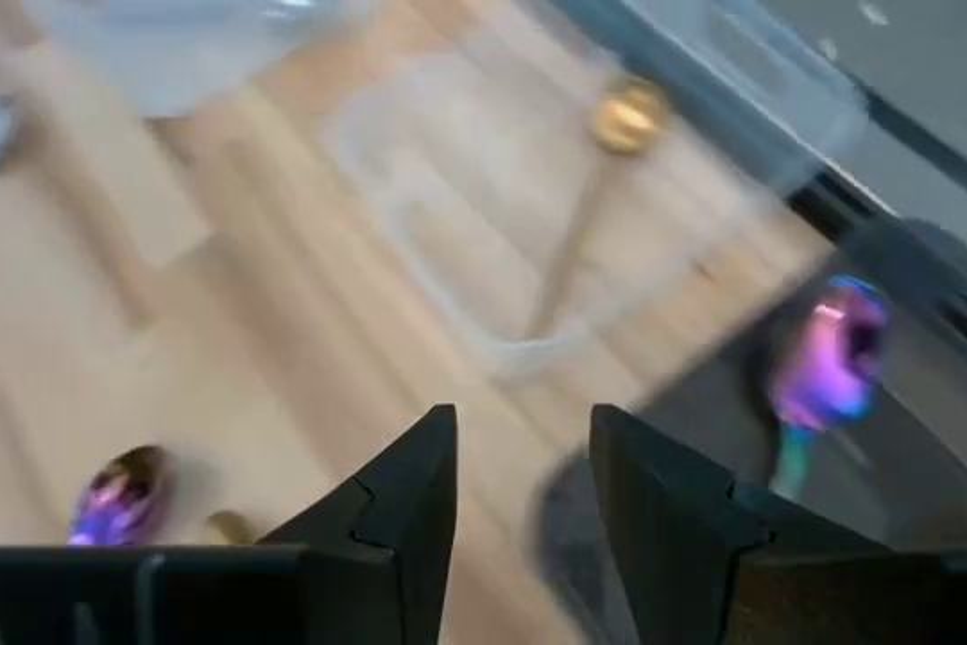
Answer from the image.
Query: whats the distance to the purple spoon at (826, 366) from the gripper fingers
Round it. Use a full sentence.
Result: The purple spoon at (826, 366) sits 7in from the gripper's fingertips.
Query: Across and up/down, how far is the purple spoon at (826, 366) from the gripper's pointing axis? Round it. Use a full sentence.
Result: To line the gripper up with the purple spoon at (826, 366) in its own frame, it should move 5in to the right and 2in down.
